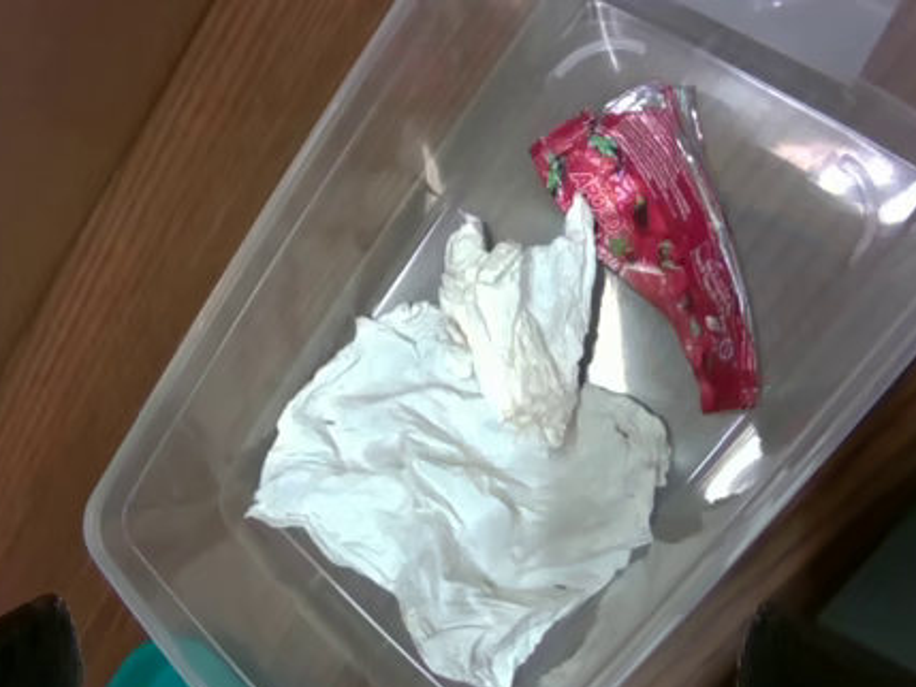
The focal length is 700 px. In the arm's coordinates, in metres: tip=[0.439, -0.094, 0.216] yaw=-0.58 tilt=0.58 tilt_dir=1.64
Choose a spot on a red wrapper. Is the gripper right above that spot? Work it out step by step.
Red wrapper: pixel (622, 156)
Going straight down, the gripper lands at: (590, 477)
Offset right in the image ≈ 0.012 m
Offset up in the image ≈ 0.132 m
Image right, in the arm's axes = (cos(yaw), sin(yaw)) = (cos(-0.58), sin(-0.58)) = (0.836, -0.548)
Image up, in the arm's axes = (-sin(yaw), cos(yaw)) = (0.548, 0.836)
Move = offset right * image right + offset up * image up = 0.012 * (0.836, -0.548) + 0.132 * (0.548, 0.836) = (0.082, 0.104) m
New position = tip + move = (0.439, -0.094) + (0.082, 0.104) = (0.521, 0.010) m
Length of the move = sqrt(0.082^2 + 0.104^2) = 0.132 m
Lined up (within 0.02 m)? 0.132 >= 0.02, so no
